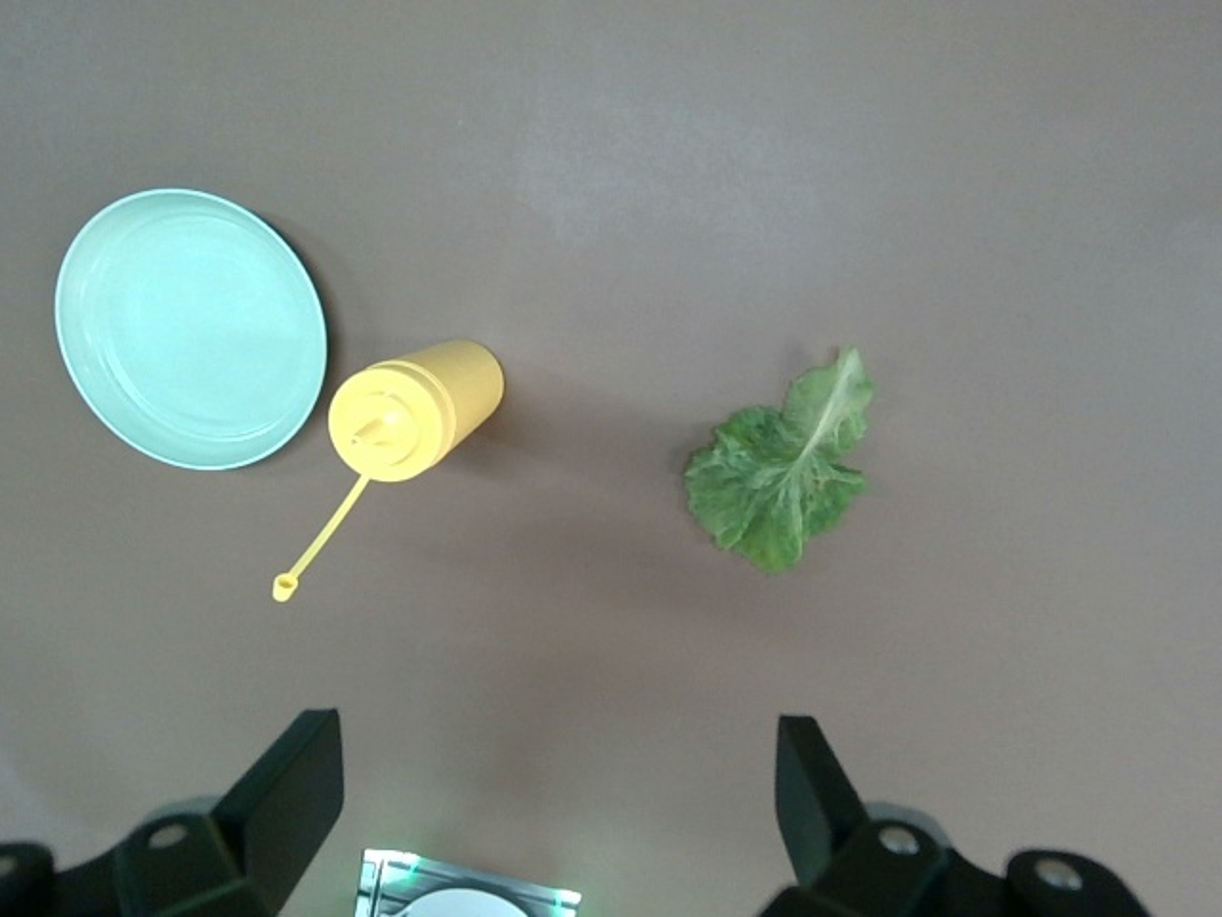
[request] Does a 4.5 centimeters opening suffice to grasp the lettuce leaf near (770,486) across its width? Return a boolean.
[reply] False
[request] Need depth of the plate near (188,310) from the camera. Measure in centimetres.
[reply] ~54.1 centimeters
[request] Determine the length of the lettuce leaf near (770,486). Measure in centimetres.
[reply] ~16.0 centimeters
